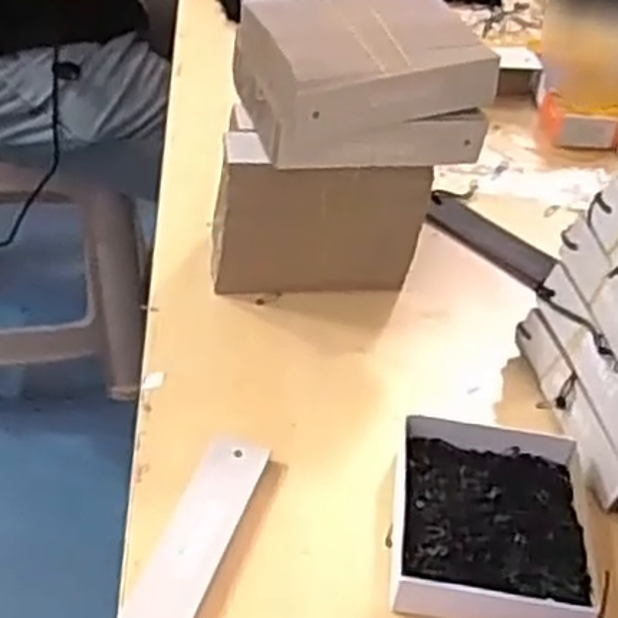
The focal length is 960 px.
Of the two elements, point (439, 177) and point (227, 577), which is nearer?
point (227, 577)

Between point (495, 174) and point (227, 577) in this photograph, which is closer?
point (227, 577)

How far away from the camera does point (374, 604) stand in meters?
0.47

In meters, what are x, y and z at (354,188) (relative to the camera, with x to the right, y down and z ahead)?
(0.028, -0.073, 0.580)

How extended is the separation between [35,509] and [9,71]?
0.58 m

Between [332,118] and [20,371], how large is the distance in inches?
41.41

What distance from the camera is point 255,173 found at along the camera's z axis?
0.56 metres

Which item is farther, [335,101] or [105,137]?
[105,137]

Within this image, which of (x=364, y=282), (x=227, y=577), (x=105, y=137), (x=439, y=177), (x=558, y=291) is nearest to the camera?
(x=227, y=577)

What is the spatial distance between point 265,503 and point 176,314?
15.1 cm

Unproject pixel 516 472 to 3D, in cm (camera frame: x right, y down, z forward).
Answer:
(11.3, 8.9, 52.9)

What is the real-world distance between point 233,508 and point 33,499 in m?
0.89

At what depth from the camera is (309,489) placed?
52.2cm

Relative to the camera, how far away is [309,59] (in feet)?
1.70

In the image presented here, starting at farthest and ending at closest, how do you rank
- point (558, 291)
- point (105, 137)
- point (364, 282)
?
point (105, 137) → point (364, 282) → point (558, 291)

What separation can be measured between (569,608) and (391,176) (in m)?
0.26

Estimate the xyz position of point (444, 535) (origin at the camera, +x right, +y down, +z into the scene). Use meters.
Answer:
(0.068, 0.113, 0.486)

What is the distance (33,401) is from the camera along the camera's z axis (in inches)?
57.14

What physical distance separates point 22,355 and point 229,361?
0.89 meters

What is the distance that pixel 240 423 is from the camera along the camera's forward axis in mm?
548

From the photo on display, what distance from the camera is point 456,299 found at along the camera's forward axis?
2.097 feet

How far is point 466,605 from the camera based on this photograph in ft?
1.51

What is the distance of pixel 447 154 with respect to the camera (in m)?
0.57
